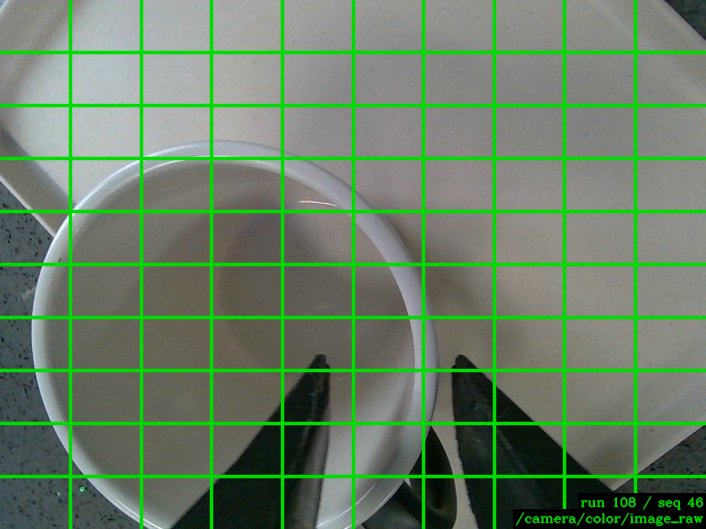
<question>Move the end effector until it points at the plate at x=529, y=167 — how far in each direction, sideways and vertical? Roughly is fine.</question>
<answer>right: 6 cm; up: 2 cm</answer>
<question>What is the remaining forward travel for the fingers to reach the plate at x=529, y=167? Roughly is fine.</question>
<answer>9 cm</answer>
